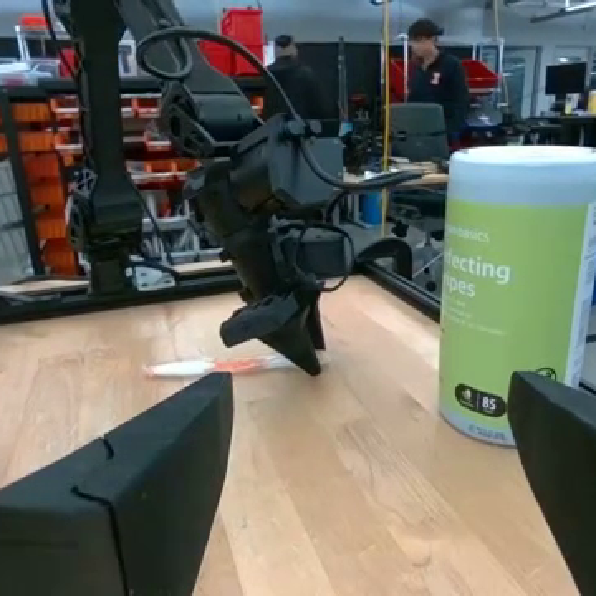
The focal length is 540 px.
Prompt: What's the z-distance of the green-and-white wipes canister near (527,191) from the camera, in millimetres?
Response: 336 mm

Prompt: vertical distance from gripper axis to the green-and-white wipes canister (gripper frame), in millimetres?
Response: Up by 3 mm

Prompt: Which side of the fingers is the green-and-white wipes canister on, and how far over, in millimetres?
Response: Right by 122 mm

